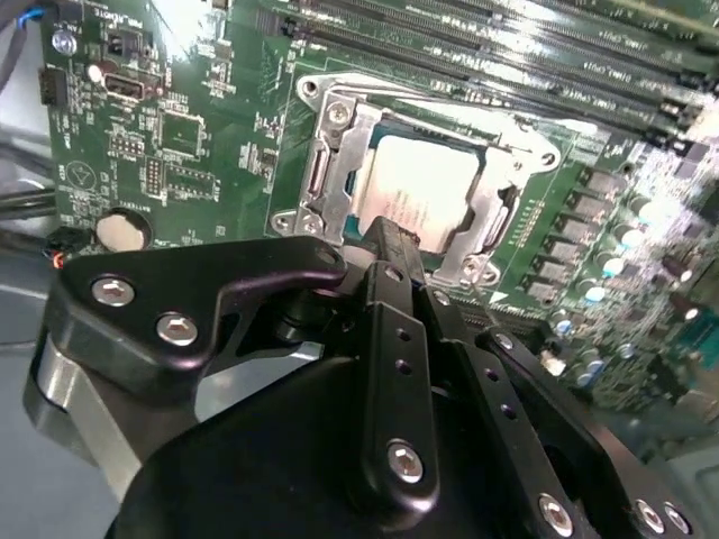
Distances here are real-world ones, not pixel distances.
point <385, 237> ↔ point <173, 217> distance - 4.0 in
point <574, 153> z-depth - 6.8 in
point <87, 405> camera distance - 2.8 in
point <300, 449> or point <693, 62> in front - Point <300, 449>
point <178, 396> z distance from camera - 2.8 in
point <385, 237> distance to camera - 5.9 in
